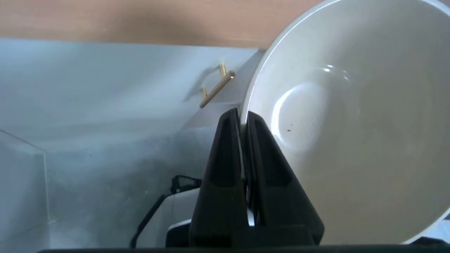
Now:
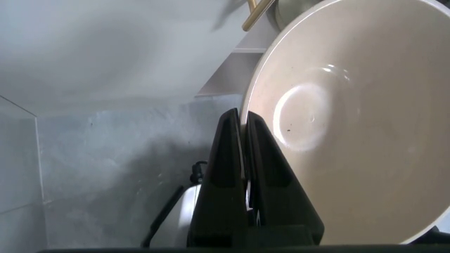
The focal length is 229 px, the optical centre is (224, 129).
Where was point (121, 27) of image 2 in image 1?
[117, 108]
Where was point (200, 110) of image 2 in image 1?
[183, 139]
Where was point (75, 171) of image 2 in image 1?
[75, 195]
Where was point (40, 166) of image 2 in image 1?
[46, 191]
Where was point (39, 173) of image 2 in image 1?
[45, 197]
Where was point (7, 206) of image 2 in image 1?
[23, 226]
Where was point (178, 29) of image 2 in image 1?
[155, 105]
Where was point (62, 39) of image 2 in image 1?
[77, 115]
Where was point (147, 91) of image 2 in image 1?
[136, 132]
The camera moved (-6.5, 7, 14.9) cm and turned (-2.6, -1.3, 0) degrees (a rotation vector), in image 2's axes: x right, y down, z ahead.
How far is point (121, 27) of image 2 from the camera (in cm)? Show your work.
Match in image 1: (117, 108)
Lens distortion: small
Without the rotation = (117, 108) rotated by (2.6, 1.3, 0) degrees = (123, 98)
Disparity in y = 98 - 27 = 71 px
Pixels from centre = 98 - 129 = -31 px
Depth = (focal length · move down - pixels from centre · move ahead) / disparity = (229 · 7 - (-31) · 14.9) / 71 = (1603 - (-461.9)) / 71 = 2064.9 / 71 = 29.1 cm
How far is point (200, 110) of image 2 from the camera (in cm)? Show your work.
Match in image 1: (183, 139)
Lens distortion: small
Without the rotation = (183, 139) rotated by (2.6, 1.3, 0) degrees = (188, 129)
Disparity in y = 129 - 110 = 19 px
Pixels from centre = 129 - 129 = 0 px
Depth = (focal length · move down - pixels from centre · move ahead) / disparity = (229 · 7 - 0 · 14.9) / 19 = (1603 - 0) / 19 = 1603 / 19 = 84.4 cm
